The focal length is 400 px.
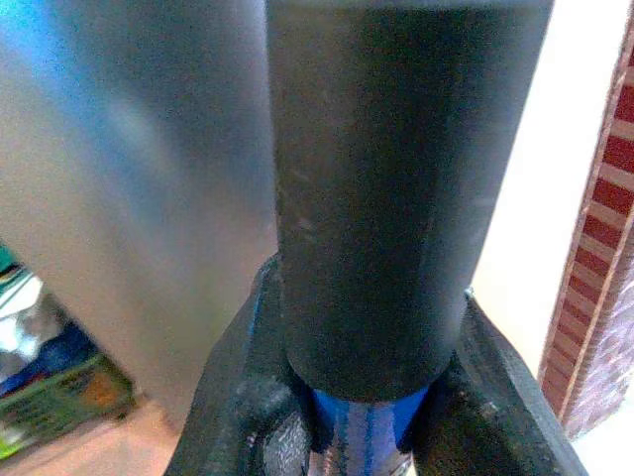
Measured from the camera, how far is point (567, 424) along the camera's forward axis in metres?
0.670

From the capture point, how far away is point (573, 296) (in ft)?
1.738

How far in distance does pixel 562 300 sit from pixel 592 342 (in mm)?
62

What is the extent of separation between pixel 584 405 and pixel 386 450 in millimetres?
744

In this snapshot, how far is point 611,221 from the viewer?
429 mm

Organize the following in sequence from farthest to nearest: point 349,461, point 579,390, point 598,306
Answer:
point 579,390
point 598,306
point 349,461

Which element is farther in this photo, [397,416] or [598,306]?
[598,306]

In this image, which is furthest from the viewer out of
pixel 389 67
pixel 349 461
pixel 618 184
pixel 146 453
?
pixel 146 453

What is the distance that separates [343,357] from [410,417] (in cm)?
2.0

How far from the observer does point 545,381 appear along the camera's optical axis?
67.2 centimetres

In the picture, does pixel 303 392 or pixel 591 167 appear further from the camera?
pixel 591 167

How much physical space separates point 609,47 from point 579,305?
32.0cm

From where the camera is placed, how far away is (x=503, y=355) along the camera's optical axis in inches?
2.52

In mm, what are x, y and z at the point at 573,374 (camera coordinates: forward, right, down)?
(595, 381, 209)

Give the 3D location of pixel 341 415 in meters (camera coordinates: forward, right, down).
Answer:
(0.063, 0.004, 0.028)

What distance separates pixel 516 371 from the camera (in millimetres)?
63

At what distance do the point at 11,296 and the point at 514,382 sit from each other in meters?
0.952

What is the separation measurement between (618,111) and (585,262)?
7.53 inches

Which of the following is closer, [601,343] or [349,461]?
[349,461]

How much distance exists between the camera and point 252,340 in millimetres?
63

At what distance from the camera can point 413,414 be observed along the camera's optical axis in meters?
0.066

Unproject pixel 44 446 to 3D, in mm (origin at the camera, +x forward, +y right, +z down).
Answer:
(1043, -712, 554)

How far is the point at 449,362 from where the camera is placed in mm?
64
